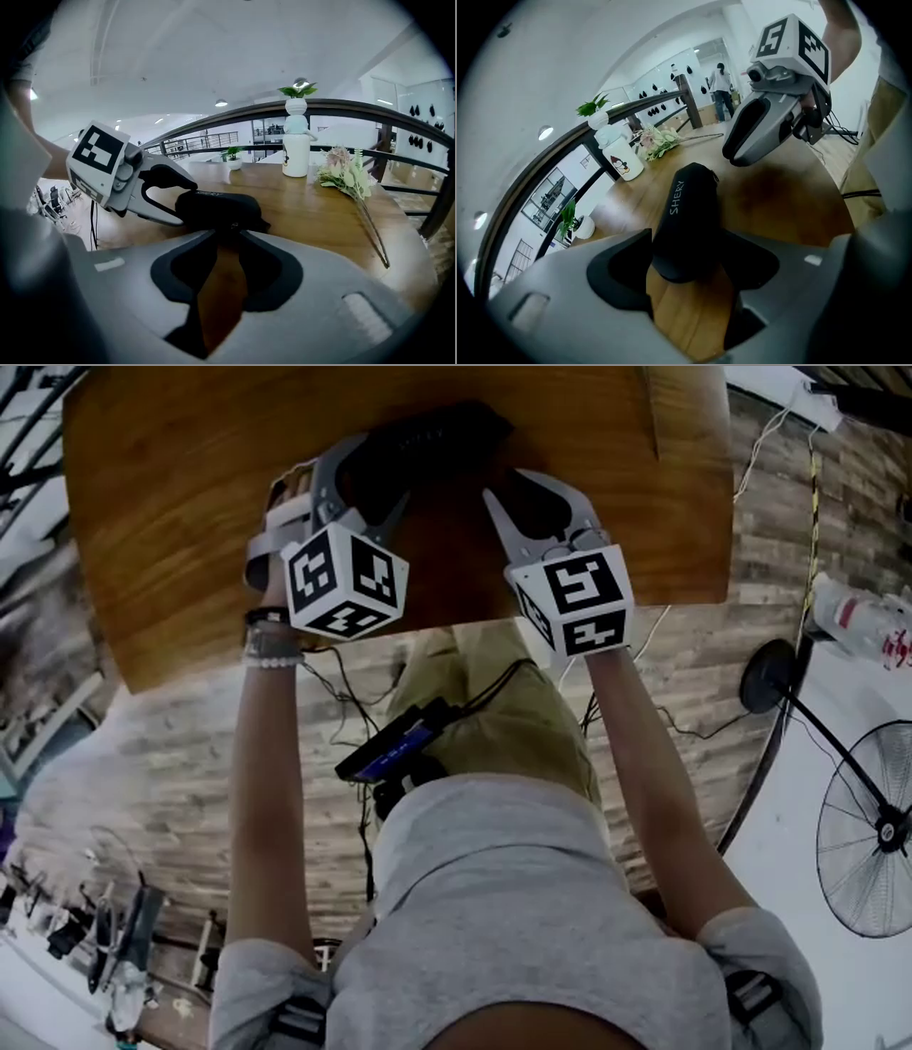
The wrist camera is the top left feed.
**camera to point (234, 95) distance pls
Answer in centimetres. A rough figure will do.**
397 cm

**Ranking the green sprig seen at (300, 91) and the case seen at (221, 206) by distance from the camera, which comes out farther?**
the green sprig

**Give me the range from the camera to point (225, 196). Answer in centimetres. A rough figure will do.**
16 cm

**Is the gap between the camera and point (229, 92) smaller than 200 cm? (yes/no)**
no

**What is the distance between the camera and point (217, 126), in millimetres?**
657 mm

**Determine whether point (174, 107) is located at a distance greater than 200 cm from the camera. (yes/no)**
yes

